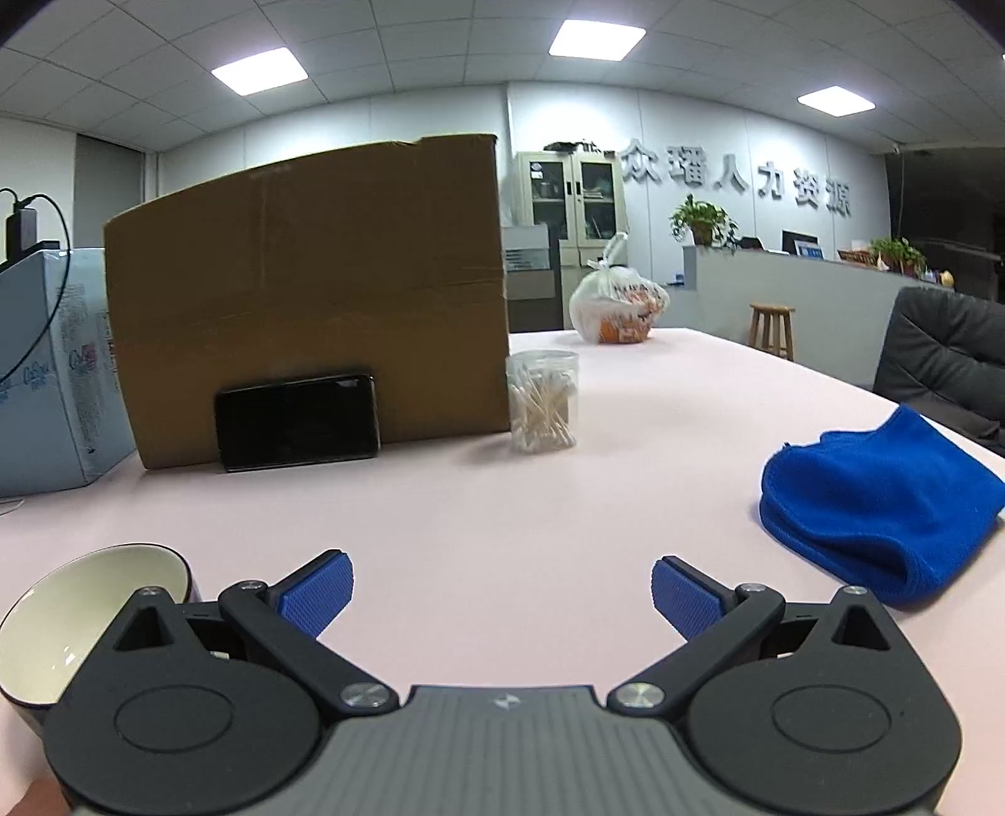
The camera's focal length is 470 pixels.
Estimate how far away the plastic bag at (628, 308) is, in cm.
95.1
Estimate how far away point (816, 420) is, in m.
0.44
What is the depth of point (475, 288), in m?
0.41
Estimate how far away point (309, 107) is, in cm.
313.2
